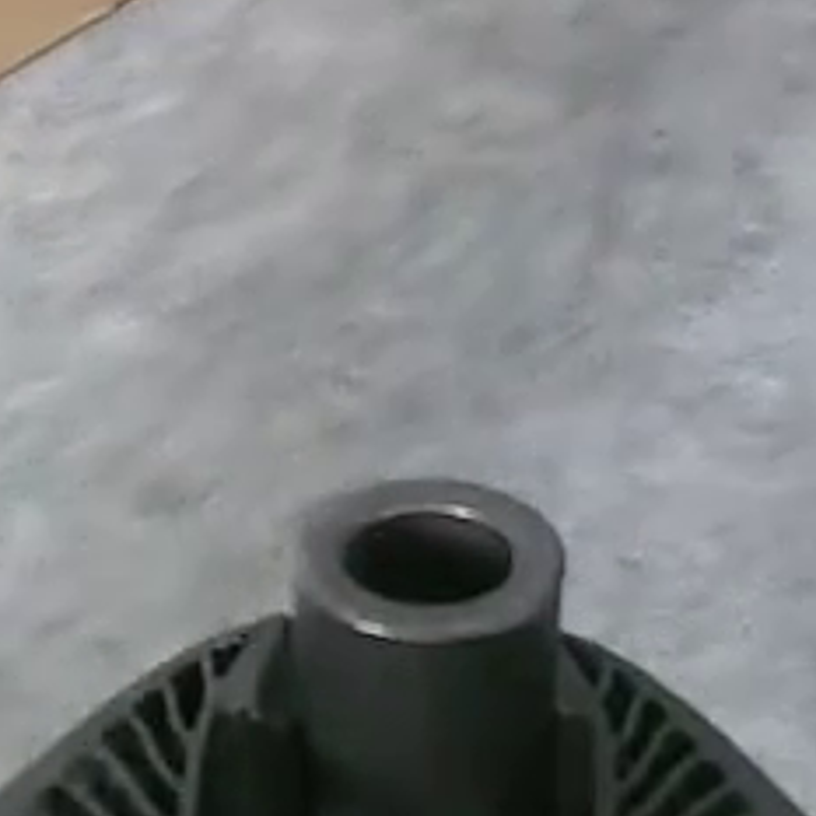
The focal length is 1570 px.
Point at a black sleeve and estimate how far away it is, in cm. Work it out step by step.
Position in the image: (422, 726)
Edges: (306, 740), (558, 740)
Apparent size = 558 - 306 = 252 px
Physical size ≈ 1.8 cm
Depth = focal length · physical size / apparent size = 1570 · 1.8 / 252 = 11.2 cm
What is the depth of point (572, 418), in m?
0.252
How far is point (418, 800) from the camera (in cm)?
11.2
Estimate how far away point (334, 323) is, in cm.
27.2
